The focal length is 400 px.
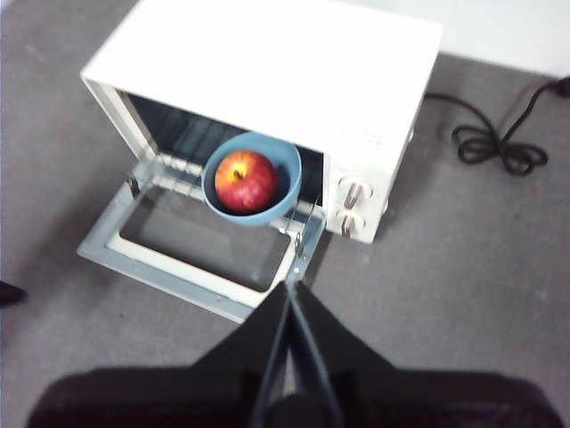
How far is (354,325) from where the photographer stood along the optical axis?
0.513 metres

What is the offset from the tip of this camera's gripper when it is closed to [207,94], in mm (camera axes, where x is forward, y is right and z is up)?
(296, -91, 153)

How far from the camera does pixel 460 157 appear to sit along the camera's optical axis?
0.618m

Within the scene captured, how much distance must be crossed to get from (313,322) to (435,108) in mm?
646

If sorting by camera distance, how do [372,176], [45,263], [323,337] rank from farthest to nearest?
[45,263], [372,176], [323,337]

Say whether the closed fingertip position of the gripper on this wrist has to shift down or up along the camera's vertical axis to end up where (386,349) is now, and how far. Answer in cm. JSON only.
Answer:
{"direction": "down", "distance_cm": 14.3}

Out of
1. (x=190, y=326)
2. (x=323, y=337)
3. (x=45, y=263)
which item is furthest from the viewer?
(x=45, y=263)

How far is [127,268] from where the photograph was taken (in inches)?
21.22

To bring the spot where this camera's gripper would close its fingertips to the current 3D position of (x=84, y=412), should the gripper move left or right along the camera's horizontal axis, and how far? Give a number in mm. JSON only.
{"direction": "left", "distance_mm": 27}

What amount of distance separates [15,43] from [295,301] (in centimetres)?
94.5

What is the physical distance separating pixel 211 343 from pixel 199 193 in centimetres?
20.9

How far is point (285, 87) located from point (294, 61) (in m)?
0.040

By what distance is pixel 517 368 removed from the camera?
1.571 feet

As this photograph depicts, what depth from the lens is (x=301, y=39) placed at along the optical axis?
0.460 m

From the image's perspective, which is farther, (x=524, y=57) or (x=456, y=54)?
(x=456, y=54)

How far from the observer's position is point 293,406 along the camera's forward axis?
0.092 meters

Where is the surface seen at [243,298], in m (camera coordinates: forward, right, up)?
(0.517, -0.063, -0.110)

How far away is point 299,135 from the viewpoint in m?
0.398

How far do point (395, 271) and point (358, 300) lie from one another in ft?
0.214

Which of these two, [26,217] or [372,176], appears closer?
[372,176]

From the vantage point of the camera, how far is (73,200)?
2.037 feet

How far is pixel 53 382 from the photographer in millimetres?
500

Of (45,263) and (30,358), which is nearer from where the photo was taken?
(30,358)

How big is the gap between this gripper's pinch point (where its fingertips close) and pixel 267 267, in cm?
42.6

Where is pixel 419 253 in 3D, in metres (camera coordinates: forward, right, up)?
(0.552, 0.174, -0.056)

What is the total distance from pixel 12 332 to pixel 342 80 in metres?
0.528

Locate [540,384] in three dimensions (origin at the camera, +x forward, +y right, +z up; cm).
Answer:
(47.0, 29.0, -20.1)
